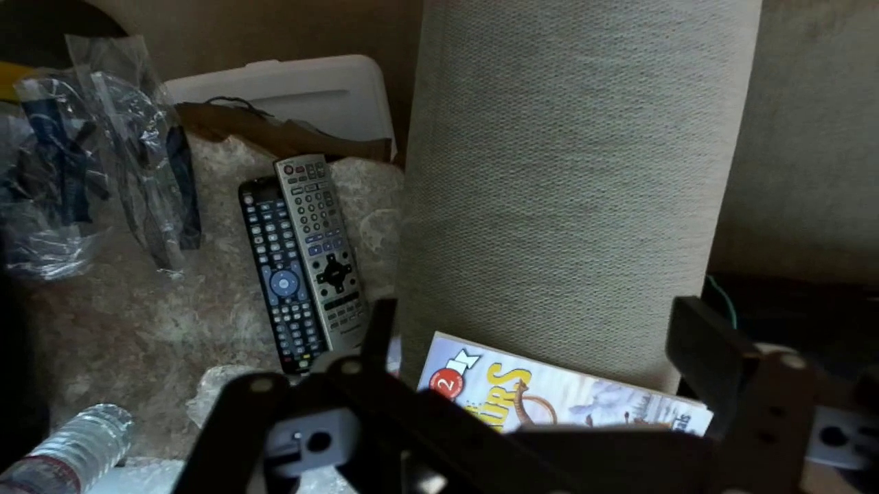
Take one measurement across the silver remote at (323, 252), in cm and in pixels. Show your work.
Real span ≈ 4.7 cm
Opposite edges: (302, 258), (349, 245)
Apparent span = √((349 - 302)² + (258 - 245)²) = 49 px
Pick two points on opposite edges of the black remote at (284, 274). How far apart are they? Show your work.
Real span ≈ 4.3 cm
Opposite edges: (260, 281), (303, 270)
Apparent span = √((303 - 260)² + (281 - 270)²) = 44 px
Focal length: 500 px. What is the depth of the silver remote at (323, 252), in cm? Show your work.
Distance = focal length × real span / apparent span = 500 × 4.7 / 49 = 48.0 cm
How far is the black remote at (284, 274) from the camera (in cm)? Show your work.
Distance = focal length × real span / apparent span = 500 × 4.3 / 44 = 48.9 cm
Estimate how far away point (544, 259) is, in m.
0.368
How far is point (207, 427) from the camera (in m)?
0.094
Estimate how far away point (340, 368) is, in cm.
11.3
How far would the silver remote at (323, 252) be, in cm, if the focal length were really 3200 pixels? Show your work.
Distance = focal length × real span / apparent span = 3200 × 4.7 / 49 = 306.9 cm
